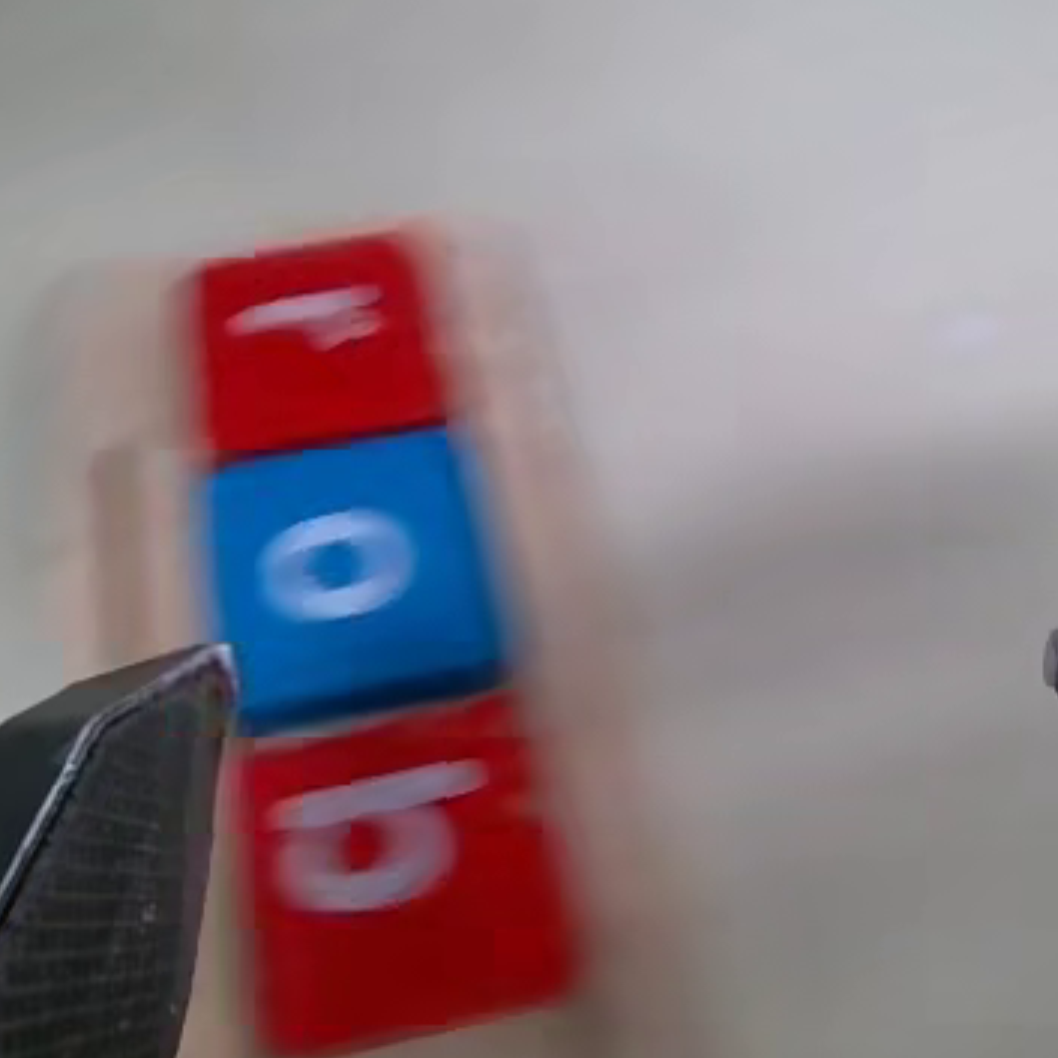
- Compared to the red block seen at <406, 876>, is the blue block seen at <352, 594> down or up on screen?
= up
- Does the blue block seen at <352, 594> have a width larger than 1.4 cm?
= Yep.
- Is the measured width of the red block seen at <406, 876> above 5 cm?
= Nope.
